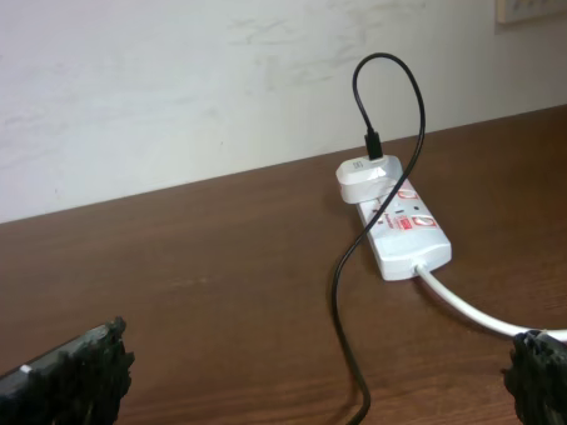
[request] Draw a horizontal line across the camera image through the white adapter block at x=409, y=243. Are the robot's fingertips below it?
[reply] yes
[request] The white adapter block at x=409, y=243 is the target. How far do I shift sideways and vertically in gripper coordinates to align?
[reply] 7.6 cm to the right, 11.3 cm down
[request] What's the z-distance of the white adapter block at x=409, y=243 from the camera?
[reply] 35.8 cm
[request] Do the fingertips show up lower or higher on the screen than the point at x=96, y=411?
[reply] higher
